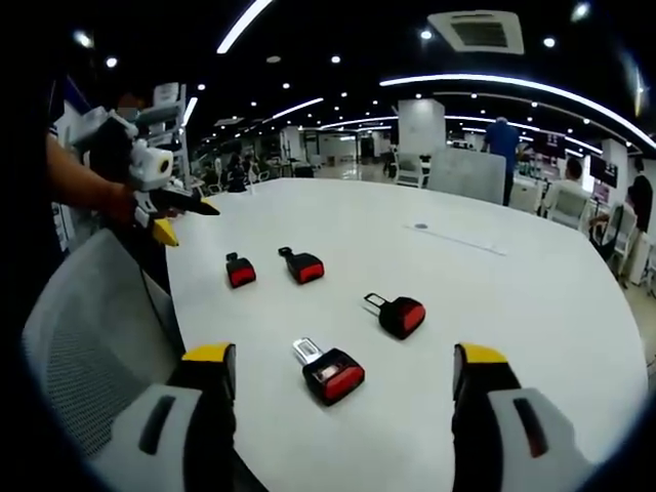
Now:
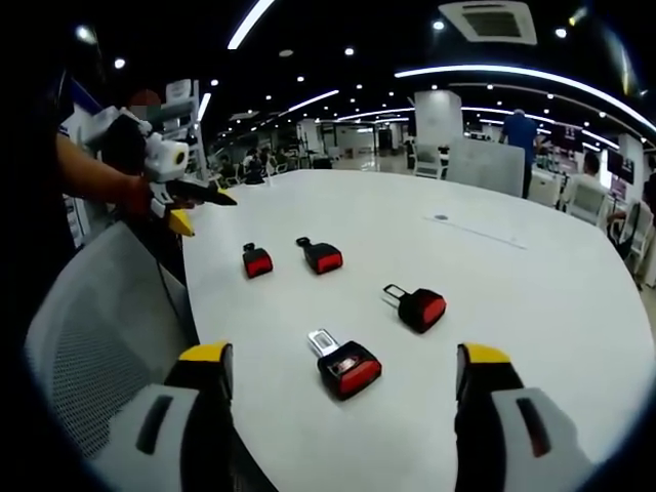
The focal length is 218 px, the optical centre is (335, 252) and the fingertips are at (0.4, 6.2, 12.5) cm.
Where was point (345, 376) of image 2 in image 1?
[330, 382]
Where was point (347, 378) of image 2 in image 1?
[332, 384]
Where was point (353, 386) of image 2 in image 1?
[337, 392]
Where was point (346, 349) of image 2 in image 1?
[330, 356]
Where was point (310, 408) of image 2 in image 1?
[296, 413]
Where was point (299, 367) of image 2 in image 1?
[285, 374]
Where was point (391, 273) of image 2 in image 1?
[370, 282]
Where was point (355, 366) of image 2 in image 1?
[339, 372]
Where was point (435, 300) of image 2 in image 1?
[414, 308]
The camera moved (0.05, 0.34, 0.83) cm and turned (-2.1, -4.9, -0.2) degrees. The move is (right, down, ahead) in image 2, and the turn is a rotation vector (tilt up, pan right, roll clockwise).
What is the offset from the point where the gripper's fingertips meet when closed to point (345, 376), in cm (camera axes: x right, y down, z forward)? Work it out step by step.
Match in image 1: (330, 382)
Lens distortion: too large to triangulate
Estimated depth ≈ 16.6 cm
Right of the camera ≈ 0.9 cm
Down from the camera ≈ 10.7 cm
Offset = (right, down, depth) - fingertips = (0.9, 10.7, 16.6) - (0.4, 6.2, 12.5) = (0.5, 4.5, 4.1) cm
Between the fingers? no
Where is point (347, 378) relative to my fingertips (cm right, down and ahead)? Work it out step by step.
Match in image 1: (332, 384)
Lens distortion: too large to triangulate
Estimated depth ≈ 16.5 cm
Right of the camera ≈ 1.1 cm
Down from the camera ≈ 10.9 cm
Offset = (right, down, depth) - fingertips = (1.1, 10.9, 16.5) - (0.4, 6.2, 12.5) = (0.7, 4.7, 4.0) cm
Between the fingers? no
